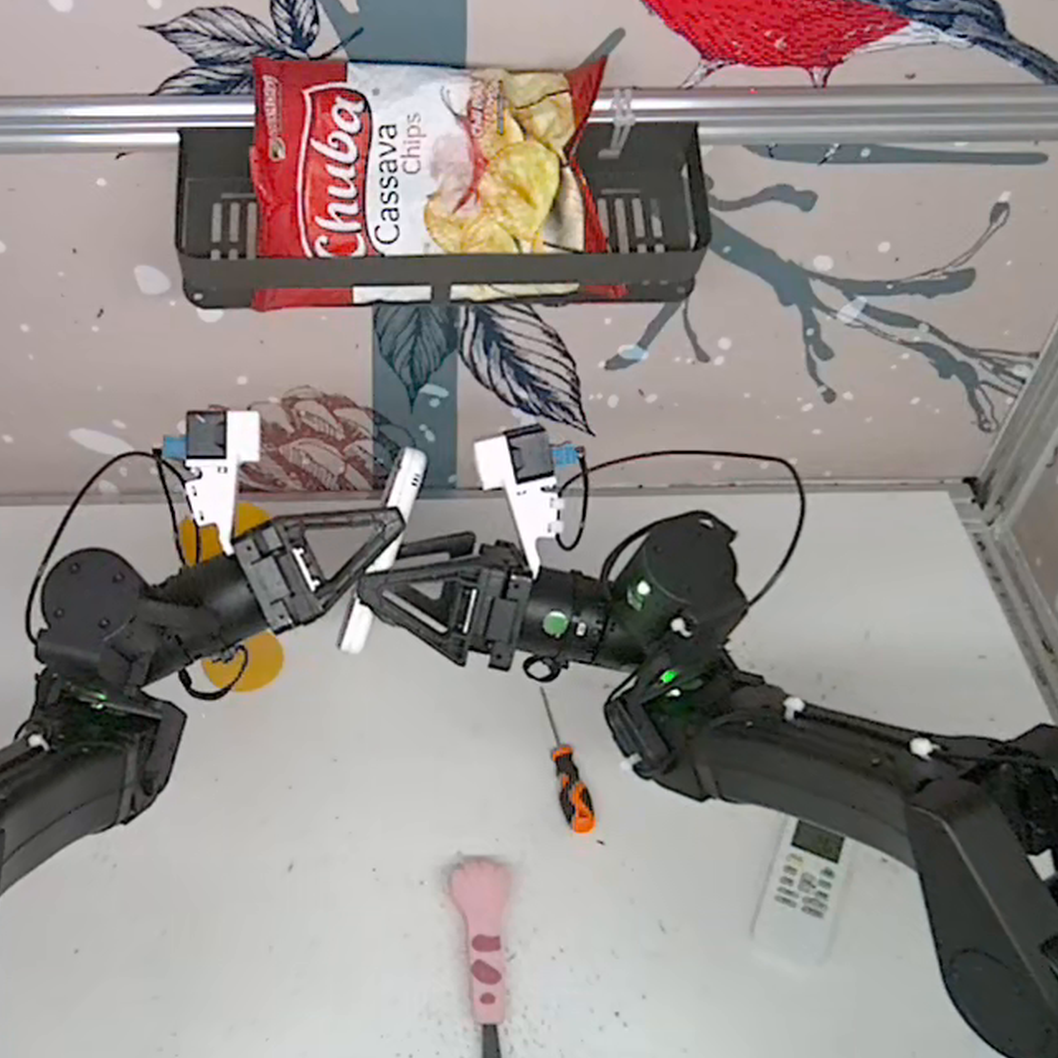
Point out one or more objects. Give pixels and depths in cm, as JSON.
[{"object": "white battery cover", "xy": [446, 845], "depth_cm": 98.3}]
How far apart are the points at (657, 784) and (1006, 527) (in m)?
0.74
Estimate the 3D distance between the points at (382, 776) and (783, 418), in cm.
56.6
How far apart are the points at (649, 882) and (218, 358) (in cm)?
61.9
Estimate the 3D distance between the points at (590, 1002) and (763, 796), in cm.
30.4
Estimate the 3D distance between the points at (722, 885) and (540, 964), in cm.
16.0
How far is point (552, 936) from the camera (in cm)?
92.9
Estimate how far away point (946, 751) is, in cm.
57.4
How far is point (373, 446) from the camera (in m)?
1.25
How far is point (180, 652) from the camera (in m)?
0.74
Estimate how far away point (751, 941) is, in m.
0.92
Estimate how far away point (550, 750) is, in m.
1.03
